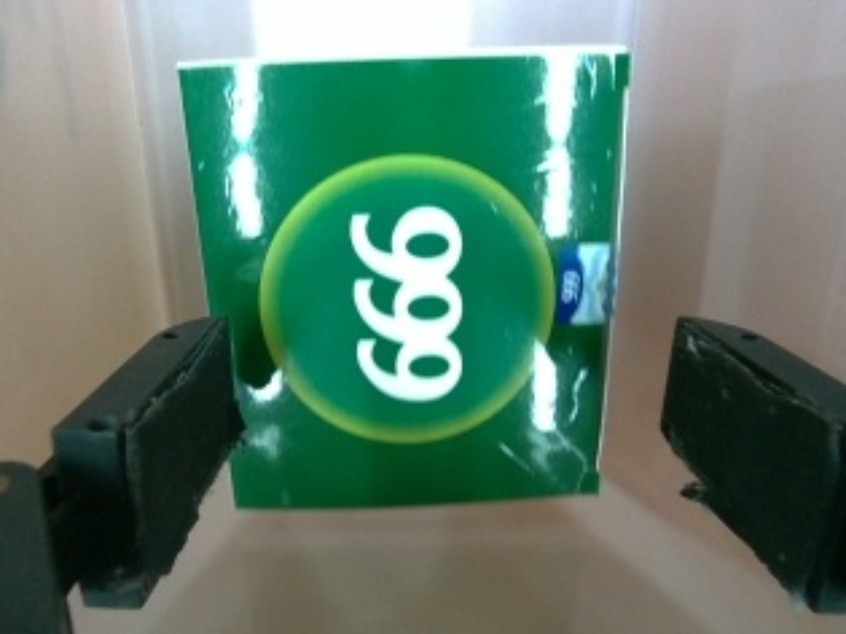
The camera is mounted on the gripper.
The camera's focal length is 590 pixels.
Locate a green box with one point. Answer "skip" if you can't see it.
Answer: (406, 162)
